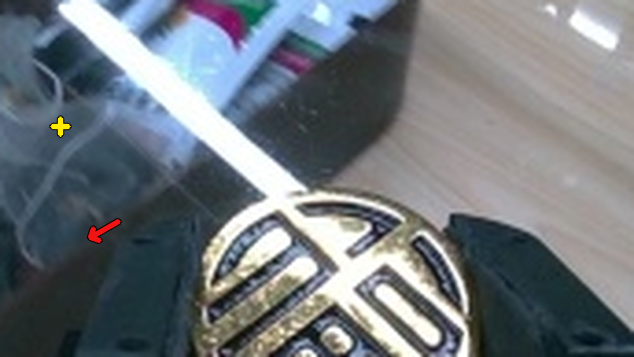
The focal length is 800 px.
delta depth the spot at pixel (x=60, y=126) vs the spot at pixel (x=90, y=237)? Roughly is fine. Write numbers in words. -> three centimetres
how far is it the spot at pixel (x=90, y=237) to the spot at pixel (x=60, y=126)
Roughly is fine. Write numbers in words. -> four centimetres
